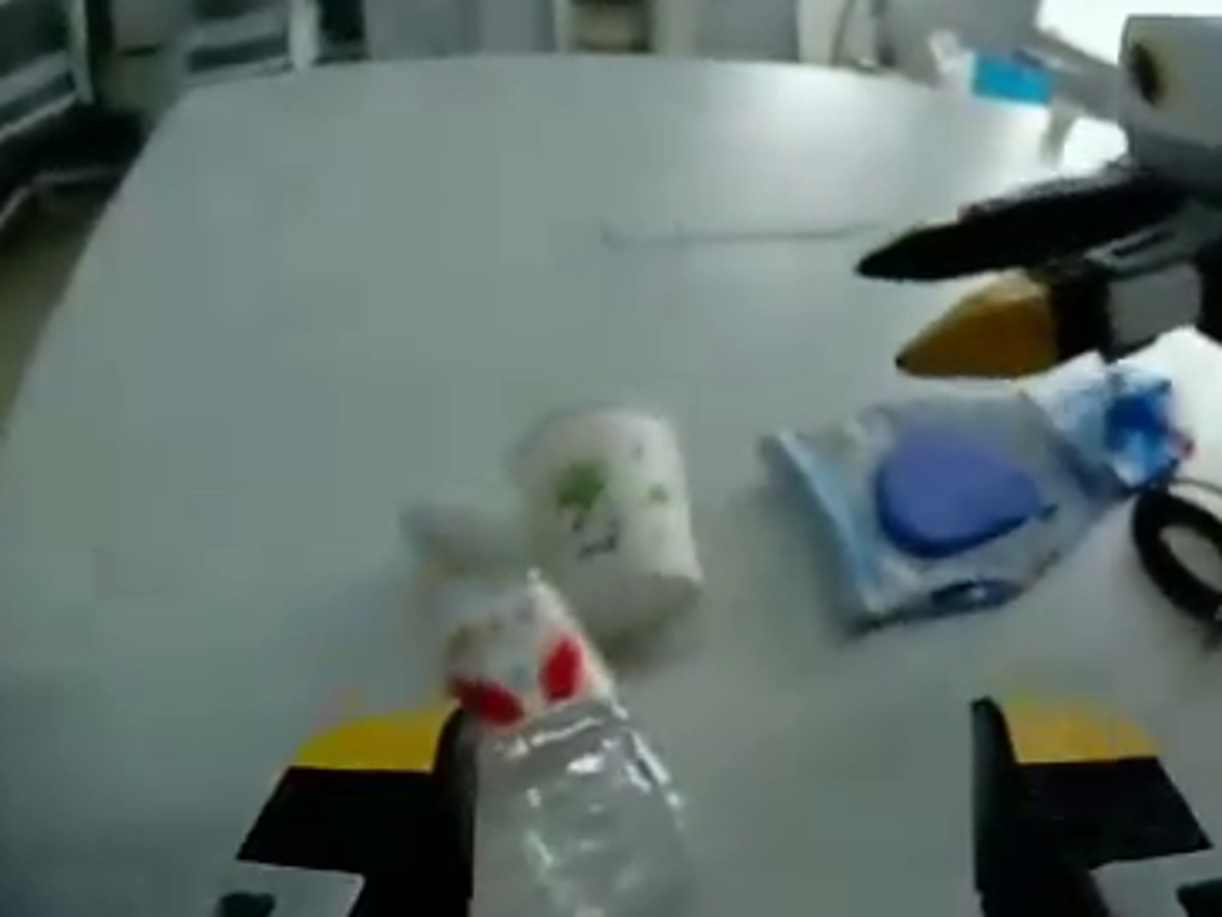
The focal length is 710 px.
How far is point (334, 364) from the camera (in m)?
0.375
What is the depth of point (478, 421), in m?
0.364
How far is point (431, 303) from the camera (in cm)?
43.5
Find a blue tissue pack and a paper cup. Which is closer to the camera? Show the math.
Blue tissue pack: at (945, 502), depth ≈ 36.1 cm
Paper cup: at (602, 478), depth ≈ 27.1 cm
Depths: 27.1 < 36.1
Answer: paper cup
